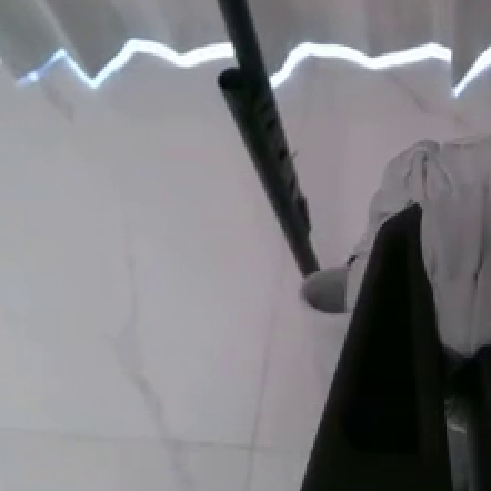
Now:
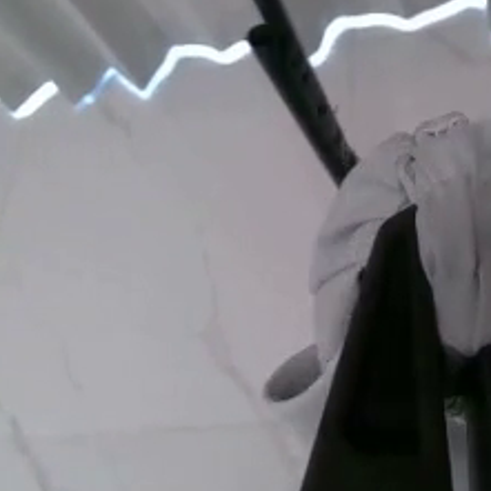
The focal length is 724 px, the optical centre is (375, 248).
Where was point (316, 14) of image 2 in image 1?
[283, 36]
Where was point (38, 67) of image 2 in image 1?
out of view
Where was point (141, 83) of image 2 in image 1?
[91, 70]
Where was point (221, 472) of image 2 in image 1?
[112, 485]
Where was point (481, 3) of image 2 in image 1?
[445, 55]
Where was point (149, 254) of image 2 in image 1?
[72, 248]
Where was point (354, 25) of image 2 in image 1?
[318, 53]
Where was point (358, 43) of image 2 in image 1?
[320, 71]
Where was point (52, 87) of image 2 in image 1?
out of view
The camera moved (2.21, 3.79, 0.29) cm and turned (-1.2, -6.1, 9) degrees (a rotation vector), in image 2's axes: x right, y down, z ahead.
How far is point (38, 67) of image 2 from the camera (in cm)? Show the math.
Same point in image 1: out of view, so can't triangulate
Depth ≈ 158.5 cm
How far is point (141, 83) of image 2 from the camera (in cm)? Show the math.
Same point in image 1: (91, 70)
Lens distortion: small
Without the rotation = (91, 70) rotated by (1.2, 6.1, -9) degrees = (151, 100)
Parallax in y = 100 − 83 = 17 px
Pixels from centre = 100 − 248 = -148 px
Depth = (focal length × move down − pixels from centre × move ahead) / parallax = (724 × 3.79 − (-148) × 0.29) / 17 = (2743.96 − (-42.92)) / 17 = 2786.88 / 17 = 163.9 cm
